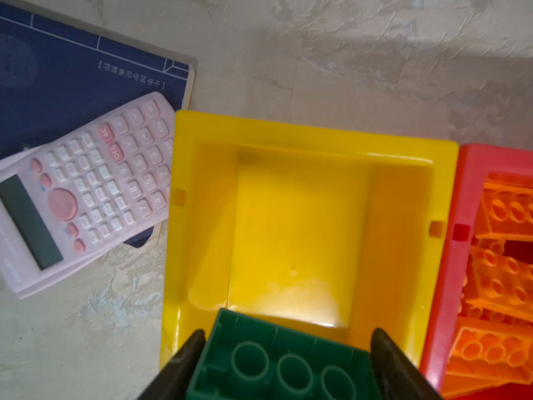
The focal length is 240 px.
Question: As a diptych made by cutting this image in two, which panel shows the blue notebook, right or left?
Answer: Left

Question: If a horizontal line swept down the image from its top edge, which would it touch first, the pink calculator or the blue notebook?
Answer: The blue notebook

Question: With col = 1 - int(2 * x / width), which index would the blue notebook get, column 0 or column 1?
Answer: Column 1

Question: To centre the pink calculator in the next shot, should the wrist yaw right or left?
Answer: Left

